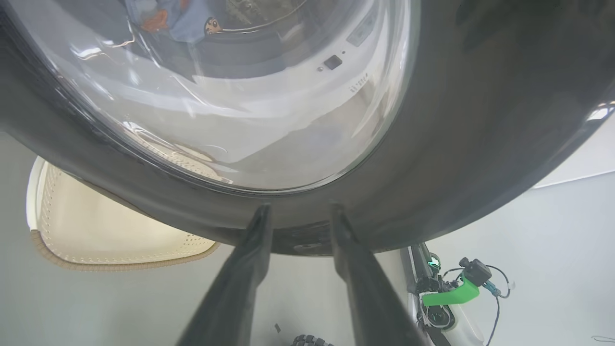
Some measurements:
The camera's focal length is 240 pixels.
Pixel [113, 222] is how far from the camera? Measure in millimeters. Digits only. 453
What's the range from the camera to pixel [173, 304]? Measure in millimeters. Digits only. 477
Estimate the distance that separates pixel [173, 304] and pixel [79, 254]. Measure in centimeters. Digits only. 20.0
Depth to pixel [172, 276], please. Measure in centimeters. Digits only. 49.5
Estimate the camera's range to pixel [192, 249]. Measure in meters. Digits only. 0.525
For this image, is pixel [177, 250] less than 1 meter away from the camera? yes
